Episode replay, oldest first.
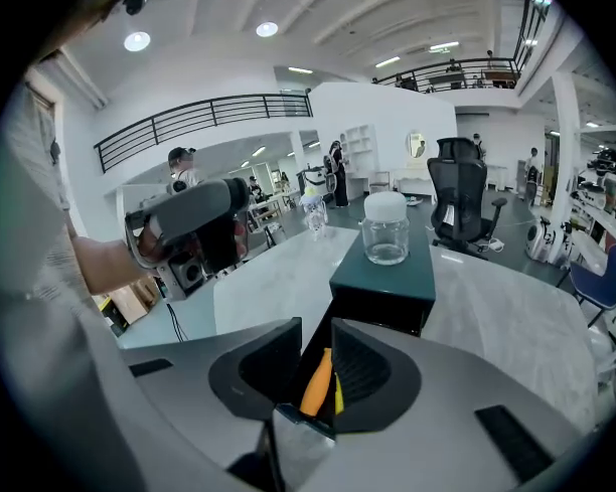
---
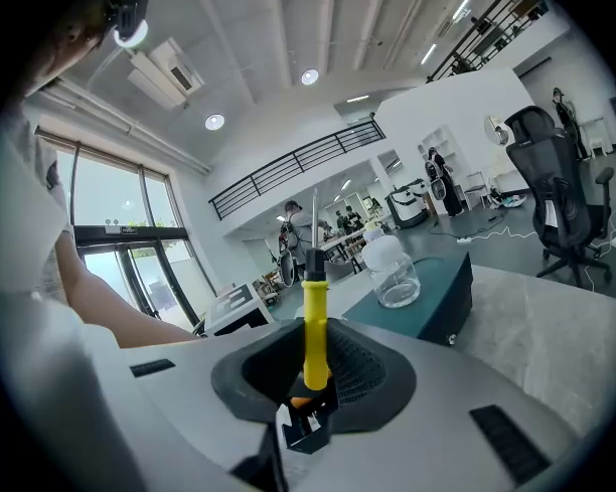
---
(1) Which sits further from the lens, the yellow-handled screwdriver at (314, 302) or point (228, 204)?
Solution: point (228, 204)
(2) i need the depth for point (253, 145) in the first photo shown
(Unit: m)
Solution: 3.52
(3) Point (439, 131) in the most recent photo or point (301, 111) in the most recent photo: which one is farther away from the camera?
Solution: point (301, 111) in the most recent photo
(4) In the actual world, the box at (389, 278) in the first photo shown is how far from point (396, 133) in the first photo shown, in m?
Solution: 3.83
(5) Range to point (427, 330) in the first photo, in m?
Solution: 0.23
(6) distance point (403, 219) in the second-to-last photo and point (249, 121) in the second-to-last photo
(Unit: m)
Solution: 4.36
